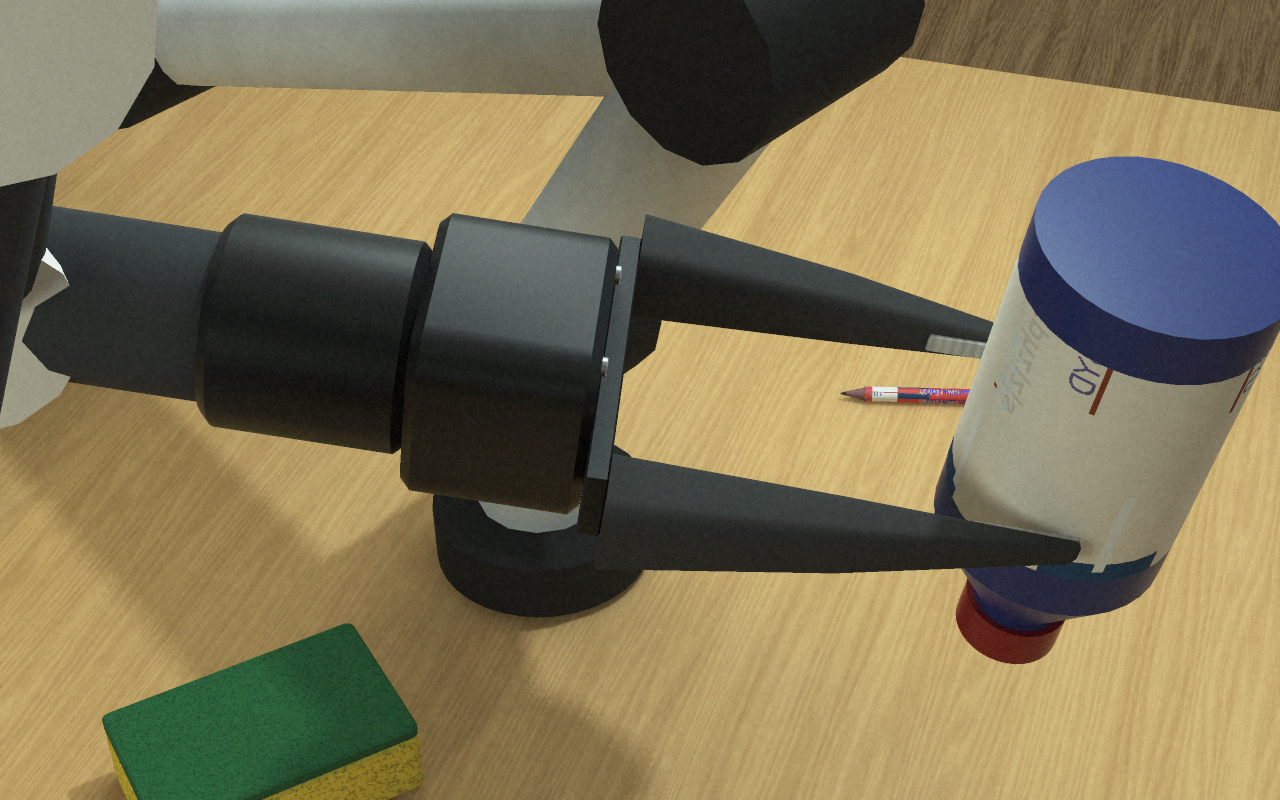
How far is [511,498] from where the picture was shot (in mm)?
519

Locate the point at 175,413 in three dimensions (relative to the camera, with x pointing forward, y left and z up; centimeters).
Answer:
(100.1, 23.1, -0.7)

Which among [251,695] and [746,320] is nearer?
[746,320]

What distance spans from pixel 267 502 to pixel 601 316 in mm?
476

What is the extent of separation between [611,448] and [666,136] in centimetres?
19.7

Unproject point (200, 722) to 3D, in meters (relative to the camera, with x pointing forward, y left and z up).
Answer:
(0.786, 0.172, -0.126)

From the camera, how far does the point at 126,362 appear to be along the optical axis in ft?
1.667

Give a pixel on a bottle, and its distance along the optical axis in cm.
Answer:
(1108, 387), 47.1 cm

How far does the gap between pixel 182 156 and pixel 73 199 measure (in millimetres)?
72

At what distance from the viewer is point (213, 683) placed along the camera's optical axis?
0.803m

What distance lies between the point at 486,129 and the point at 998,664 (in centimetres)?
52.1

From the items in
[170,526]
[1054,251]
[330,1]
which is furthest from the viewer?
[170,526]

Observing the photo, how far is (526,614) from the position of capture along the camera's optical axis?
874mm

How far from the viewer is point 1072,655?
2.805 ft

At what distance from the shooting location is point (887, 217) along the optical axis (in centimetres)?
113.3

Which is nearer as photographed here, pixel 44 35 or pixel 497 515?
pixel 44 35

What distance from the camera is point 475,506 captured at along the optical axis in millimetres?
886

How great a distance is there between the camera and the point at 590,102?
124.4 centimetres
